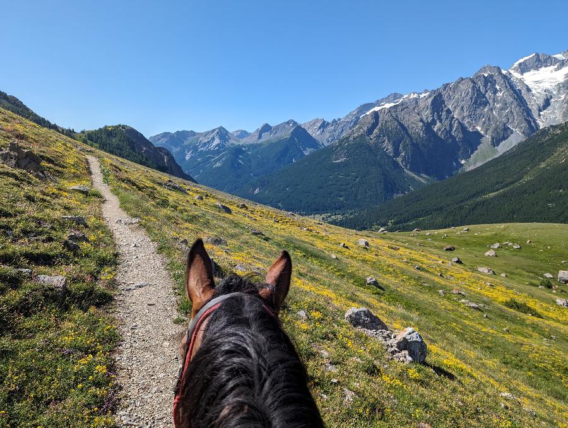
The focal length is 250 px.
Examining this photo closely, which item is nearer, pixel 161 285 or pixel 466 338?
pixel 161 285

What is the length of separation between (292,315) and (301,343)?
2.13 meters

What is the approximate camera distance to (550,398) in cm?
1543

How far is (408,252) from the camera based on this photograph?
6166cm

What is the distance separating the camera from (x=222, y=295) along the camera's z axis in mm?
2795

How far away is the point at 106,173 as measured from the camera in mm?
38938

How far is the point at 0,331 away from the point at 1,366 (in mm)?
1371

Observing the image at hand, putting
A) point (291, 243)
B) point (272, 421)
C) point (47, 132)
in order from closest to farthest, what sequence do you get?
point (272, 421) < point (291, 243) < point (47, 132)

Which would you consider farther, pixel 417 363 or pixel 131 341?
pixel 417 363

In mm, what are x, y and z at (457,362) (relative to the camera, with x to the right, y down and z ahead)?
(9722, 8305, 14250)

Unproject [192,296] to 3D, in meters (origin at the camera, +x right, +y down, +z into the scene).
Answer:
(-1.14, 1.03, 3.17)

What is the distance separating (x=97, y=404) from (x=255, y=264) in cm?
1290

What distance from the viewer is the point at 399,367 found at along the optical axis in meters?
10.6

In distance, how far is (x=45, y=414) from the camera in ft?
17.1

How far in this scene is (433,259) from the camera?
58.0 metres

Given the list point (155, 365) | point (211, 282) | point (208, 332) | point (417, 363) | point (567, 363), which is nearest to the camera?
point (208, 332)

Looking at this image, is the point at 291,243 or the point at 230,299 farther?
the point at 291,243

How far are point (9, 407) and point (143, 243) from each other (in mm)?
12369

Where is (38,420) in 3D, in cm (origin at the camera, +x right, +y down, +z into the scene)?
(-489, 412, 507)

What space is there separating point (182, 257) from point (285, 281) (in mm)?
13322

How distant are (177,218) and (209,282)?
2733 centimetres

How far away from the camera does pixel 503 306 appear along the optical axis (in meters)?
34.2

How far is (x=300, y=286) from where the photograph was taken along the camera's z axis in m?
17.3
